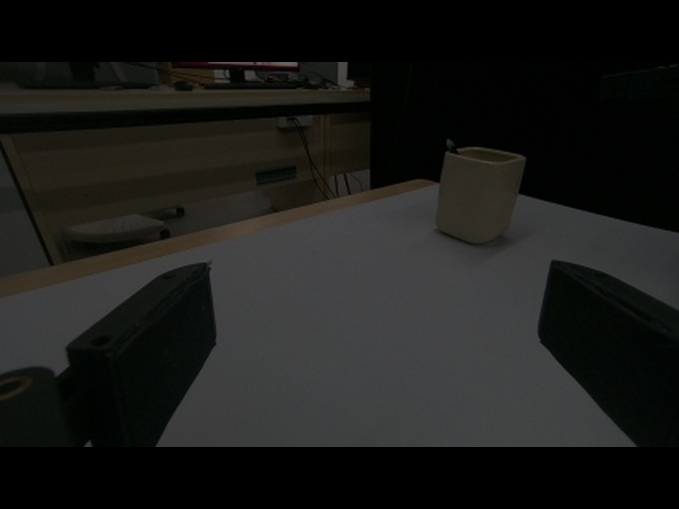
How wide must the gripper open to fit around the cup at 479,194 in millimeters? approx. 97mm
